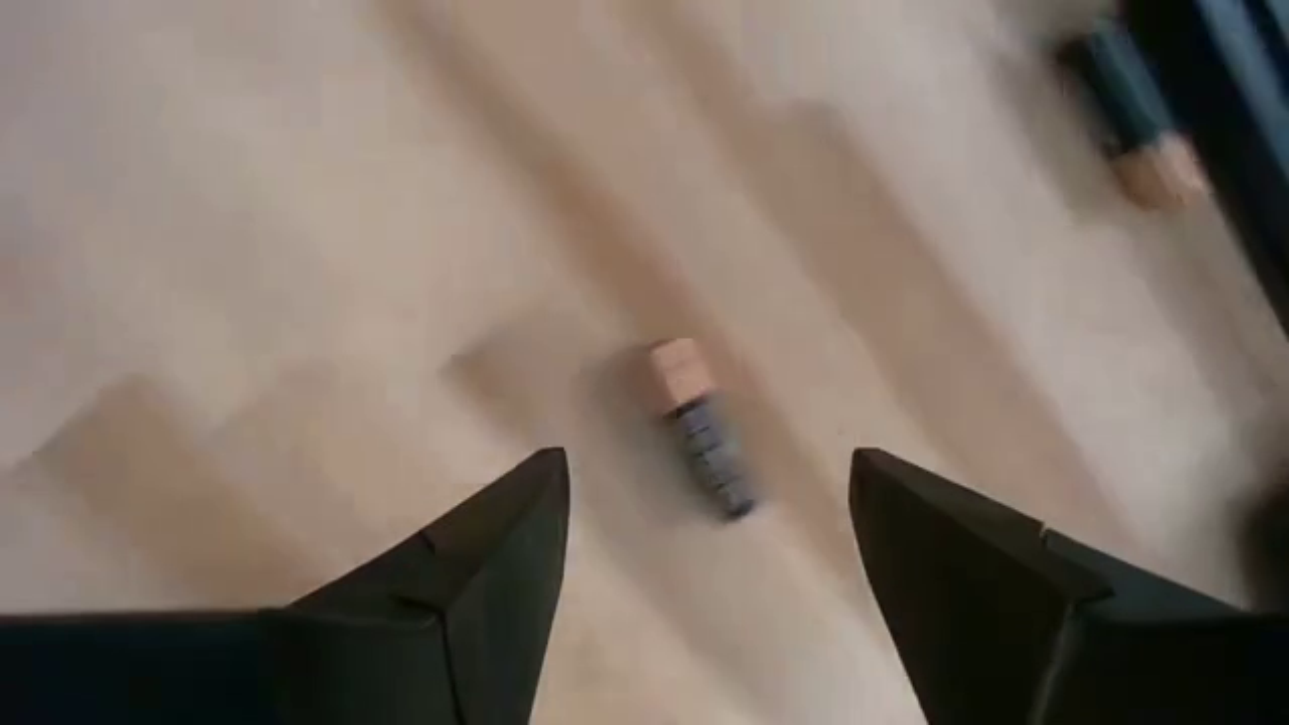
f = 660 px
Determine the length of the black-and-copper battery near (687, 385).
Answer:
2.0 in
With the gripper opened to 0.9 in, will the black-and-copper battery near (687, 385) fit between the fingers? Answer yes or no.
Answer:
yes
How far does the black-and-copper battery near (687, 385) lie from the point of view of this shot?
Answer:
6.5 in
